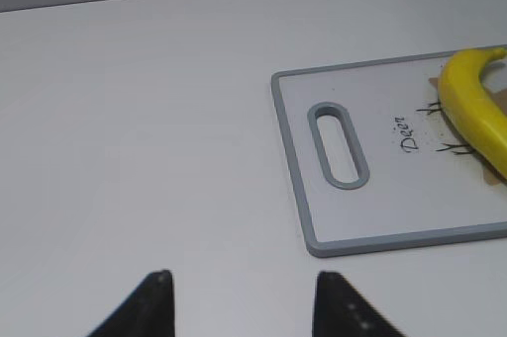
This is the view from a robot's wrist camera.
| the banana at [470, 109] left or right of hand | Right. |
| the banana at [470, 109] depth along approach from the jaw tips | 321 millimetres. |
